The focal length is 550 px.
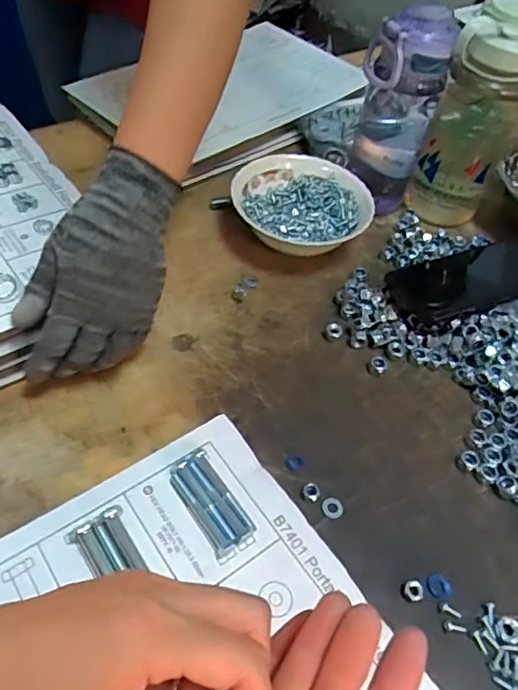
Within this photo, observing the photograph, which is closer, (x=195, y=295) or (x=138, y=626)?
(x=138, y=626)

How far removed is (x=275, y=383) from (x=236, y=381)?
1.34 inches

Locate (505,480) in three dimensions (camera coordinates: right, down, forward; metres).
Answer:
(0.198, 0.109, 0.446)

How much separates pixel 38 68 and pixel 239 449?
1.011 m

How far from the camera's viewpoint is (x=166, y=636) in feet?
0.649

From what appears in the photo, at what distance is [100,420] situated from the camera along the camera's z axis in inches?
17.59

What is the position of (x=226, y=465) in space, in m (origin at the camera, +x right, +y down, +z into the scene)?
(-0.025, 0.093, 0.430)

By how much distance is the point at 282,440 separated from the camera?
0.457m

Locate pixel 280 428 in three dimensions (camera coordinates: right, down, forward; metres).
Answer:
(0.018, 0.070, 0.465)

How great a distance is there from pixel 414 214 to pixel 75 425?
0.451 meters

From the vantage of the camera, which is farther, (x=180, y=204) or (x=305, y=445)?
(x=180, y=204)

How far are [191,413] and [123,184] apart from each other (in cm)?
18.8

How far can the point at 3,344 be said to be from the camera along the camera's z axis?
1.413ft

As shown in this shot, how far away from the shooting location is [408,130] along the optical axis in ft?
1.989

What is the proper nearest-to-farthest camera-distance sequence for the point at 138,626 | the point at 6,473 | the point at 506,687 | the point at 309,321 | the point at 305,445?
the point at 138,626 → the point at 506,687 → the point at 6,473 → the point at 305,445 → the point at 309,321

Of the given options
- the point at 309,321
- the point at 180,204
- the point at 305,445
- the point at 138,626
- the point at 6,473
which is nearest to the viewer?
the point at 138,626

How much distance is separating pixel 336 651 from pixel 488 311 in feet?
1.314

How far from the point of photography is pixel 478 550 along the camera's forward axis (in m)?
0.414

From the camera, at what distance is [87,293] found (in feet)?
1.318

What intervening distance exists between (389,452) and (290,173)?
0.339 m

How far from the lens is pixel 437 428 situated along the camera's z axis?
1.580 feet

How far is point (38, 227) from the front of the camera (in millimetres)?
502

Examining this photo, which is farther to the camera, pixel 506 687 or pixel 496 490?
pixel 496 490
